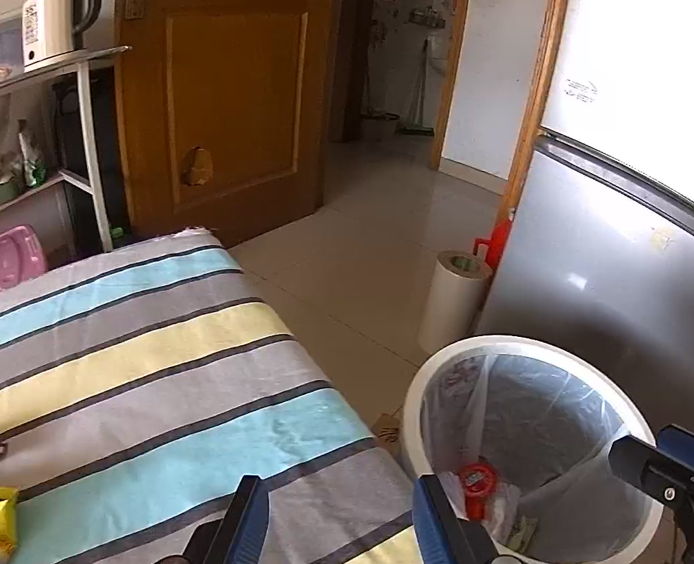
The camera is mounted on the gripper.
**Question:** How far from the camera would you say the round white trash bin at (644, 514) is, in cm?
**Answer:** 23.7 centimetres.

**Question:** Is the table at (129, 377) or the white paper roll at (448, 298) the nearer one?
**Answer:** The table.

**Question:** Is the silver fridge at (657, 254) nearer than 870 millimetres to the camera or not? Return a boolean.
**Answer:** True

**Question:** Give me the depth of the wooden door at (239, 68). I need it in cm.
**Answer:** 115.1 centimetres.

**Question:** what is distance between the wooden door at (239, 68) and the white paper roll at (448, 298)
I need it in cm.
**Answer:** 91.4 centimetres.

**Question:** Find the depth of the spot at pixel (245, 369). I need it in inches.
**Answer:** 10.4 inches.

